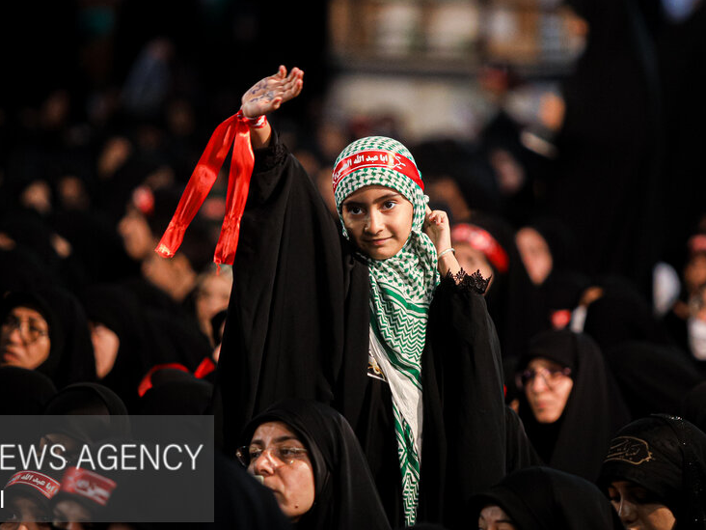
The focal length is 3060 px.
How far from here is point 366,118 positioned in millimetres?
24443

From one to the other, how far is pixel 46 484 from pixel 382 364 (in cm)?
72

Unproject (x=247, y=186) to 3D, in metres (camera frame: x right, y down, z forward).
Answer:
(-0.20, -0.15, 5.89)

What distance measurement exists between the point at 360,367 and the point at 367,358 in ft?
0.17

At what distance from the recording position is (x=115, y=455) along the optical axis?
6012mm

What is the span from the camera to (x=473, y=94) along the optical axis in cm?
2638

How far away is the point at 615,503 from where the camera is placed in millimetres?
6053

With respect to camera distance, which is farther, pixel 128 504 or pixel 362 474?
pixel 362 474

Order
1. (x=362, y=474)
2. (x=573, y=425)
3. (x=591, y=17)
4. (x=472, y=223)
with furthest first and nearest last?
(x=591, y=17) > (x=472, y=223) > (x=573, y=425) > (x=362, y=474)

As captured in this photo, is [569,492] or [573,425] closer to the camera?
[569,492]

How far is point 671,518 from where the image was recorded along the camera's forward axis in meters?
5.96

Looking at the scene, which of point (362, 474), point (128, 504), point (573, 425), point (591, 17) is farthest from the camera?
point (591, 17)

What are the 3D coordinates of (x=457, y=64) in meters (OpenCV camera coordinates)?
(0.89, -1.71, 25.97)

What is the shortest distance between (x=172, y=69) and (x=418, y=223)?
70.4 feet

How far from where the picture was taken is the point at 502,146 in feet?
67.8

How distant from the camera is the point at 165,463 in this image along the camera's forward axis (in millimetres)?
5502

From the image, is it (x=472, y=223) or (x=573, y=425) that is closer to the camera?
(x=573, y=425)

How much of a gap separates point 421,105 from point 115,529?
72.1 ft

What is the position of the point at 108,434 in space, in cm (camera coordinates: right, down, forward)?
(-54, 37, 672)

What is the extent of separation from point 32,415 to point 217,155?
1.58 m

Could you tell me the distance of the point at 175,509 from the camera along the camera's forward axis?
4.63 m

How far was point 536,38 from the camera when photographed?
2596 centimetres

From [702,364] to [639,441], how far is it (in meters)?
4.09
